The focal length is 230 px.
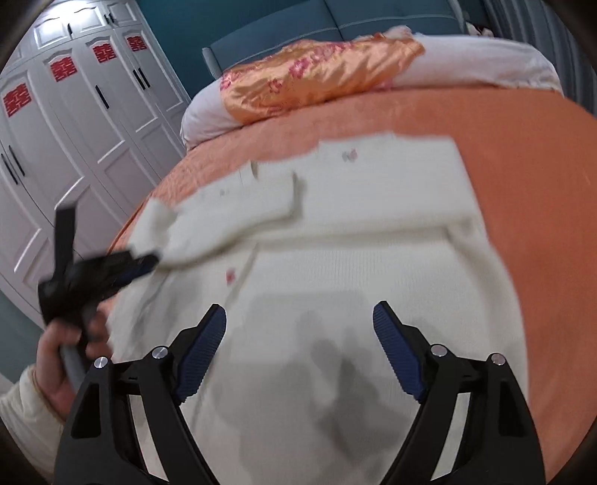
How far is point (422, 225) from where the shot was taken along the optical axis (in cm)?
17.6

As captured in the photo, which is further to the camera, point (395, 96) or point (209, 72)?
point (209, 72)

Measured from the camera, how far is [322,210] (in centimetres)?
24.5

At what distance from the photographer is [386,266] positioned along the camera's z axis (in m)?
0.167

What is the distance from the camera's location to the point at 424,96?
438 millimetres

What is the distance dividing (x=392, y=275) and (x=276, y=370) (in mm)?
109

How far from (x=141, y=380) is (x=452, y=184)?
0.265m

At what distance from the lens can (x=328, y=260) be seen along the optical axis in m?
0.194

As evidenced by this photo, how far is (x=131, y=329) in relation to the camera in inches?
9.04

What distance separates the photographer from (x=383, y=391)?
107 mm

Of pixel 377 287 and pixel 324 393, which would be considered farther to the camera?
pixel 377 287

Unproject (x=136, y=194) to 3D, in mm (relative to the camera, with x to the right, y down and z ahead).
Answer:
(-1041, -303, 1189)

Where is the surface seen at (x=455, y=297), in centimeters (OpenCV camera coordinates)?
(10.6, 3.8, 12.5)

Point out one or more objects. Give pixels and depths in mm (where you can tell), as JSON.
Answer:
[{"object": "orange floral pillow", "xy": [317, 78], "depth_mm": 599}, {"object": "orange bed", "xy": [522, 149]}, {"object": "cream knit cardigan", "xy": [355, 269], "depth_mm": 178}]

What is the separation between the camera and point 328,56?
0.549m

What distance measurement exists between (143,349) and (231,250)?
0.535ft

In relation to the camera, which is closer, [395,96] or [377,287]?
[377,287]

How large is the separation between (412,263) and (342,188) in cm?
13.2
